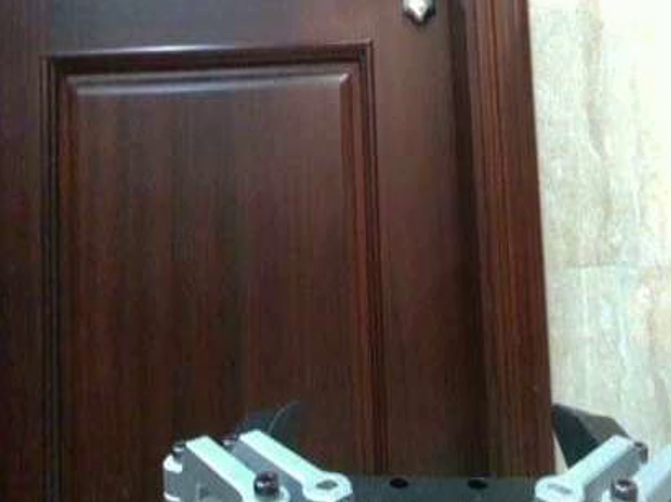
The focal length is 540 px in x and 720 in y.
how about the spot at pixel x=233, y=368, is it farther than 50 cm from the camera
Write 1 for yes and 0 for no.
1
Estimate the distance between the camera and the spot at pixel x=130, y=187. (Unit: cm) Round it.
78
Which of the spot at pixel x=412, y=31 or the spot at pixel x=578, y=10 is the shorter distance from the camera?
spot at pixel x=578, y=10
Distance of the spot at pixel x=410, y=100 from camera < 100 cm? Write 1 for yes and 0 for no.
1
How far does the camera sit from the spot at pixel x=87, y=325 in cm? Round it.
77
Straight-line distance, the spot at pixel x=87, y=325 to the spot at pixel x=233, y=368 in cm? Round it.
20
Please report the distance between the lens and the spot at pixel x=497, y=140. (Unit: cm) Round it.
65
